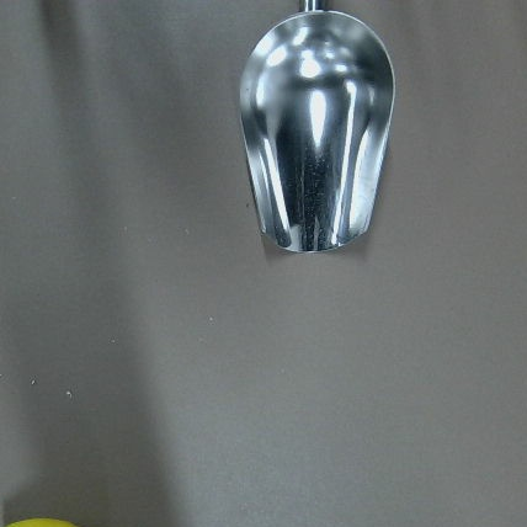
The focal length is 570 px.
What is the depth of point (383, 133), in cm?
36.1
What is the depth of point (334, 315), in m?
0.394
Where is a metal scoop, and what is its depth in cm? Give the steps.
Location: (317, 136)
Edge pixels: (241, 126), (389, 126)
Size in the image = 389 - 241 = 148 px
Actual size ≈ 9.3 cm
Distance = focal length × actual size / size in the image = 570 × 9.3 / 148 = 35.8 cm
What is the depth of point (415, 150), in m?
0.391
